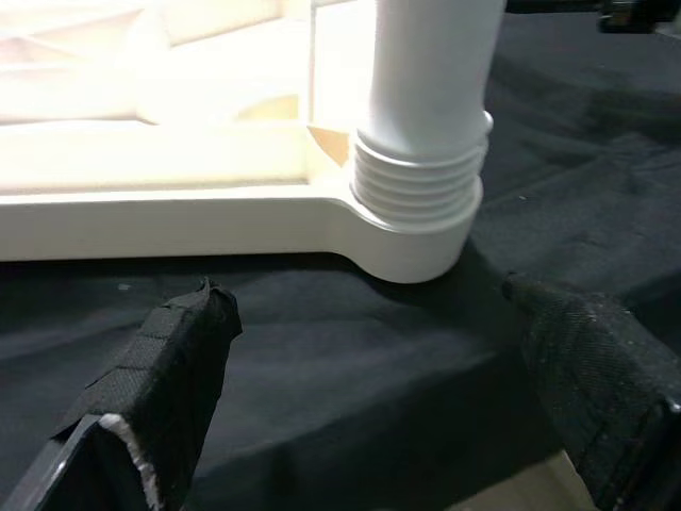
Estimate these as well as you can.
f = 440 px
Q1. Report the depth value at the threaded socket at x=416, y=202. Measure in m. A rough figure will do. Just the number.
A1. 0.16

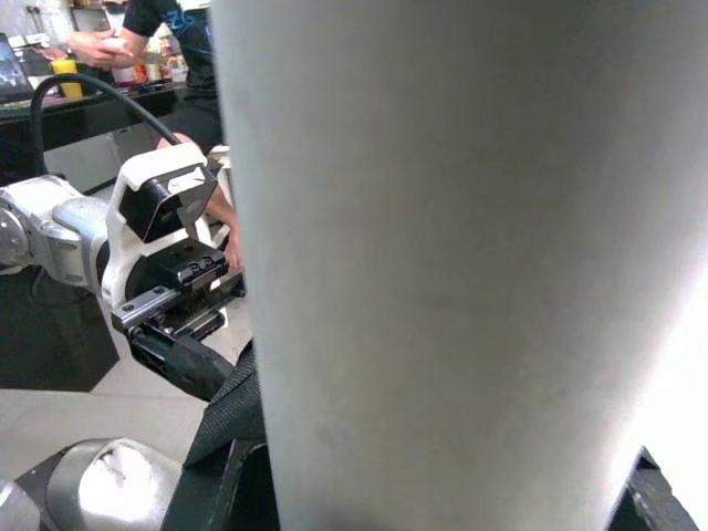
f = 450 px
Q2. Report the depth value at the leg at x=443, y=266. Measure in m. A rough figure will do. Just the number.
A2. 0.05

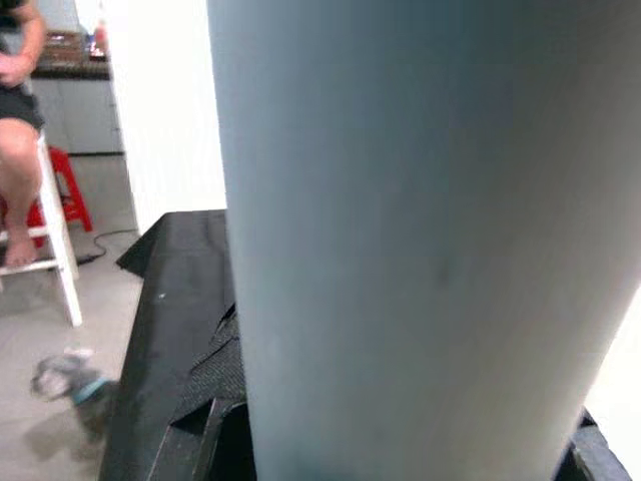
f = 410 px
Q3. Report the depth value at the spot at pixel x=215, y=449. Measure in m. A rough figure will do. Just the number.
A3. 0.06

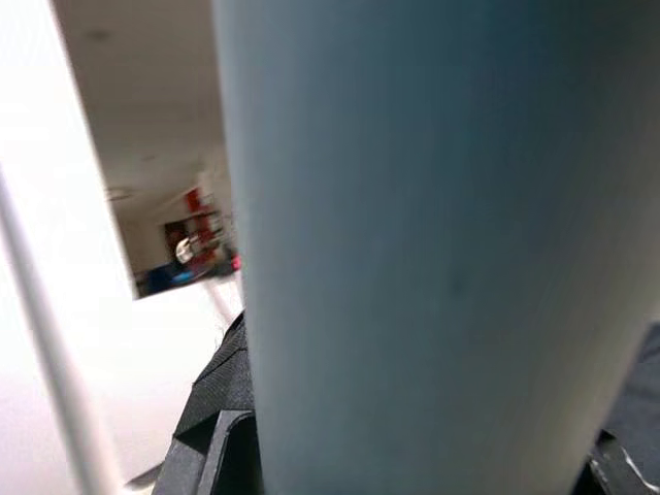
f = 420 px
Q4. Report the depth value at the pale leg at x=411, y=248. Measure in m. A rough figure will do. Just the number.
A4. 0.05

